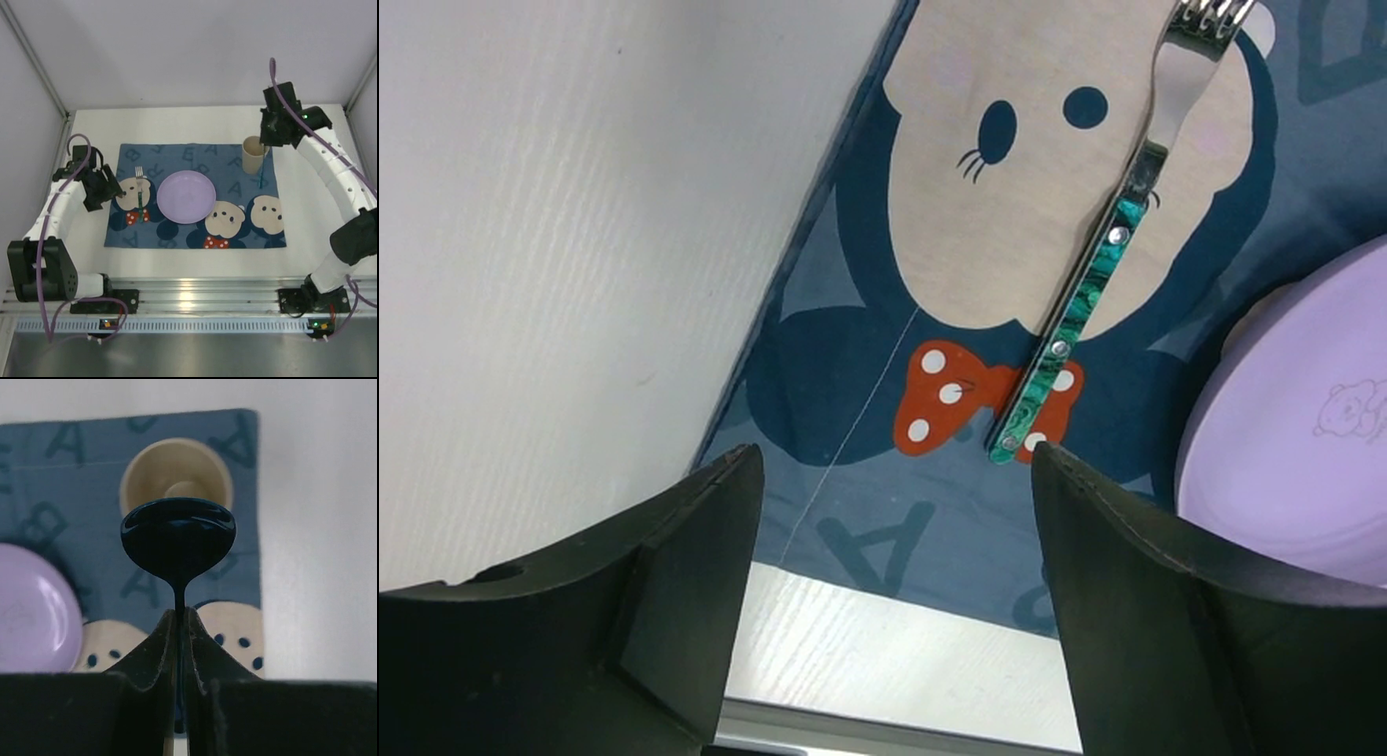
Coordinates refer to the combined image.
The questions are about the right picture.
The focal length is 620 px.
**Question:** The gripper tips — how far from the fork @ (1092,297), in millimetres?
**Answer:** About 118 millimetres.

